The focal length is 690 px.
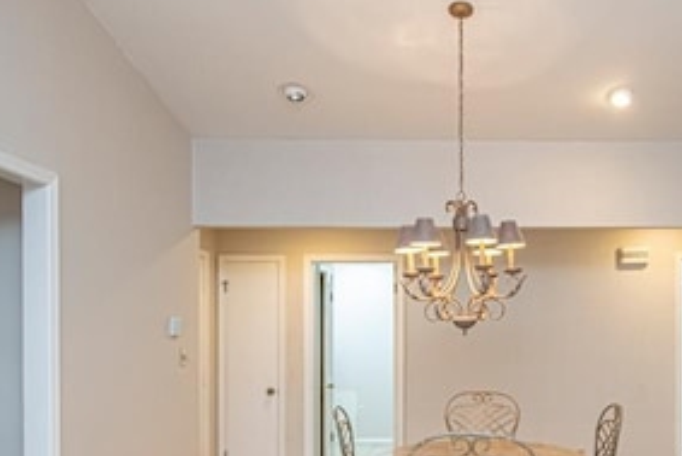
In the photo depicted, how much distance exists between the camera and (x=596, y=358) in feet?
17.8

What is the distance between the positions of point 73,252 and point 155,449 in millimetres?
1375

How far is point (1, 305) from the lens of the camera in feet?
12.5

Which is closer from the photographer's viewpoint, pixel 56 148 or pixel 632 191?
pixel 56 148

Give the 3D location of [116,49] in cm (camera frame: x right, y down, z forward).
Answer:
(-116, -93, 422)

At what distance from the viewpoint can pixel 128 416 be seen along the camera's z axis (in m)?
4.08

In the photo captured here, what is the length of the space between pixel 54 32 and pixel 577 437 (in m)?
4.46

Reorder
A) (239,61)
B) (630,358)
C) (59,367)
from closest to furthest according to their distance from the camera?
(59,367) → (239,61) → (630,358)

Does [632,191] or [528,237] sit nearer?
[632,191]

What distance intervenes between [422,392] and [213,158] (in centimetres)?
243

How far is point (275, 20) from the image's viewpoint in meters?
3.89

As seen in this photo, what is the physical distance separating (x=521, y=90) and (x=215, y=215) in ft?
7.34

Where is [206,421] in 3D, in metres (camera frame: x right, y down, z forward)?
(-1.11, 1.66, 6.06)

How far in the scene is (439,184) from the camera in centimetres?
478

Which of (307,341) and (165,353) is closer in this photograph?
(165,353)

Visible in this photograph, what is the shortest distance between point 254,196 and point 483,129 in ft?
5.35

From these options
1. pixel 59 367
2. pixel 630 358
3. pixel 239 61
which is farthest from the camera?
pixel 630 358

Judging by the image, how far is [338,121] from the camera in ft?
15.6

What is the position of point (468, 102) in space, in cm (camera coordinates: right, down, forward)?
(82, -77, 438)

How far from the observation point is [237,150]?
509cm

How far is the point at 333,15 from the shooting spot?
3797mm

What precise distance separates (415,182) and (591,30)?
160cm

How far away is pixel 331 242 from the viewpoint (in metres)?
6.18
